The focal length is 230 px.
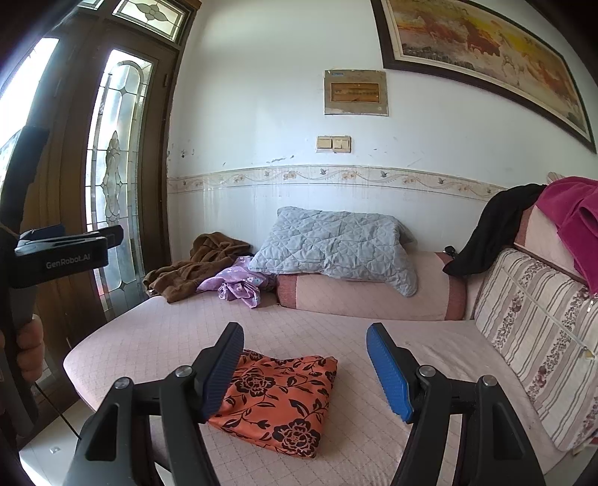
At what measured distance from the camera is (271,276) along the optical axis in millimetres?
989

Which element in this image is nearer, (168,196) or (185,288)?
(185,288)

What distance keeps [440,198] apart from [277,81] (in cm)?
109.2

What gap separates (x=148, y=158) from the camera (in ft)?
3.437

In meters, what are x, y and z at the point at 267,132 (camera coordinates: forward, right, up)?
(1.094, -0.194, 0.709)

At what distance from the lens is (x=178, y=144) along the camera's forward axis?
1.225 metres

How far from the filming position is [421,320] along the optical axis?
2.644 ft

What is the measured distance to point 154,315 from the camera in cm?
74.1

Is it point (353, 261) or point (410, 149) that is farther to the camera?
point (410, 149)

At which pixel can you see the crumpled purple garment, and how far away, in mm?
[241, 286], 884 mm

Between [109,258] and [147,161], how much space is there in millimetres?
607

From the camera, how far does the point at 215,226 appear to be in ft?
4.316

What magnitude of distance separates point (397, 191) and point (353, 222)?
0.990ft

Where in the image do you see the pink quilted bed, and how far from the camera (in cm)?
(336,329), 76.2 cm

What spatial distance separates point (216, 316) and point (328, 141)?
37.64 inches

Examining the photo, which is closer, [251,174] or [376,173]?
[376,173]

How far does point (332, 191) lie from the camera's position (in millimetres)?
1094

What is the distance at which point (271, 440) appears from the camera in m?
0.298

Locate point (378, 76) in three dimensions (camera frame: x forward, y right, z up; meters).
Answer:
(0.858, 0.394, 0.984)
